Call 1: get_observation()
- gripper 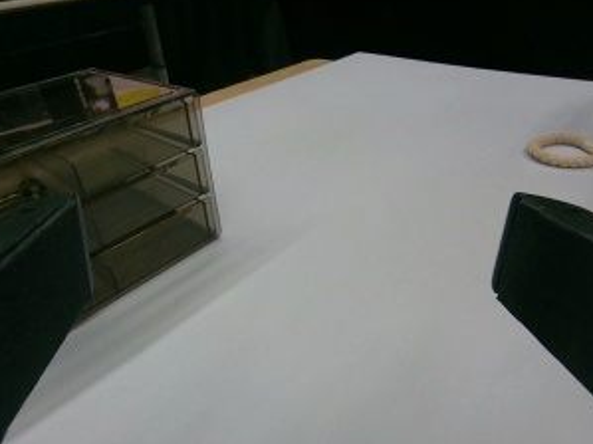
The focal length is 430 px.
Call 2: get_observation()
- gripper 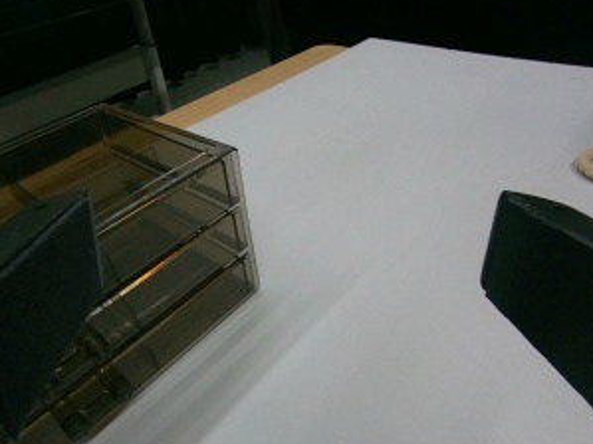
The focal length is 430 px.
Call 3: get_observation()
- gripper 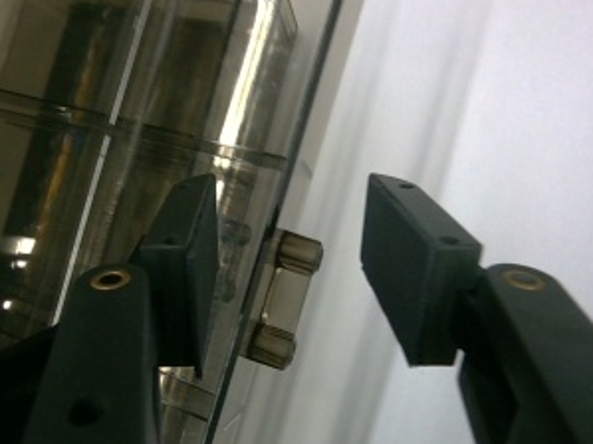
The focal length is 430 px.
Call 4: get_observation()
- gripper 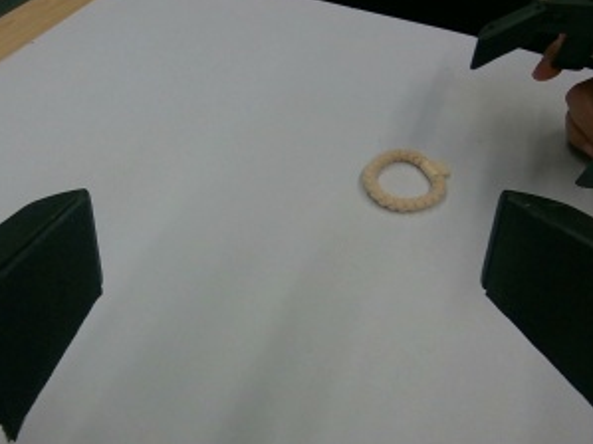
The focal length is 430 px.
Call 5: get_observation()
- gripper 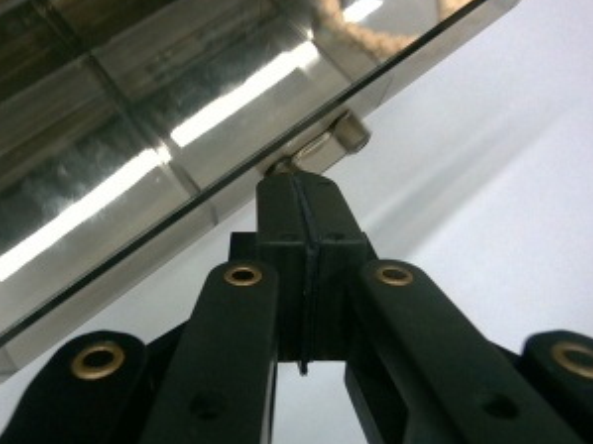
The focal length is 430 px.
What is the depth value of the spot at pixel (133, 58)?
8.3 in
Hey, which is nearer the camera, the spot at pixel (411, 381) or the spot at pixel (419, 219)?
the spot at pixel (411, 381)
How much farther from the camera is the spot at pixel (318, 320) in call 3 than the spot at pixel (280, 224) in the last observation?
4.2 in
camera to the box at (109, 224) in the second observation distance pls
7.0 in
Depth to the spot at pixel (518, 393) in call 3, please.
2.4 in
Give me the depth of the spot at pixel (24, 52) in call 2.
58.9 in
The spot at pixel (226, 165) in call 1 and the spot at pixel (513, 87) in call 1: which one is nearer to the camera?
the spot at pixel (226, 165) in call 1
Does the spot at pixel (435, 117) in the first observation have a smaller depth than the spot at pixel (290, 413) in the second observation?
no
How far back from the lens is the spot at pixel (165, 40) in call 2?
83.7 in
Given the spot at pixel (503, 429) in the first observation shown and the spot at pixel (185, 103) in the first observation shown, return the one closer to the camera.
the spot at pixel (503, 429) in the first observation shown
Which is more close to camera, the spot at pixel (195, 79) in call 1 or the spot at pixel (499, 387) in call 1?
the spot at pixel (499, 387) in call 1
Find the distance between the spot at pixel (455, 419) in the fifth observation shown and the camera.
2.0 in
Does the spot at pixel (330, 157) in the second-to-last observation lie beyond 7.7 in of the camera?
yes
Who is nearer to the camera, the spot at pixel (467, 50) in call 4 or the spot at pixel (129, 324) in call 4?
the spot at pixel (129, 324) in call 4
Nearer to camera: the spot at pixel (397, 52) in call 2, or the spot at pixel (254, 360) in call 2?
the spot at pixel (254, 360) in call 2
